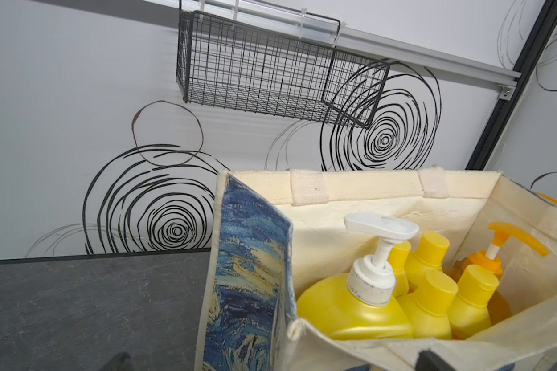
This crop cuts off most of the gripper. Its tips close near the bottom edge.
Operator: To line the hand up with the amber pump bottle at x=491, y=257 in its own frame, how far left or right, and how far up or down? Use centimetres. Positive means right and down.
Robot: (+24.0, +12.0)
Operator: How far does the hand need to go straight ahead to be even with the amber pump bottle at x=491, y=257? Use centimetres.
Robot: 20.1
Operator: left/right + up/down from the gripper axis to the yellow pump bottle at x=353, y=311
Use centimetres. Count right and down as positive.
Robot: (+6.3, +9.8)
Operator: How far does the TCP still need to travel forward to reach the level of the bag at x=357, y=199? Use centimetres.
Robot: 21.0
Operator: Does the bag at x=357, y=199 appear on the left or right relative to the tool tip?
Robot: right
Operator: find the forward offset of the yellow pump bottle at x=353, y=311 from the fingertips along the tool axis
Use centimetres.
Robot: 11.0
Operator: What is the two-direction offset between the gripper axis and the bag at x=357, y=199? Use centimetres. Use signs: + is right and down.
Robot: (+8.7, +5.8)
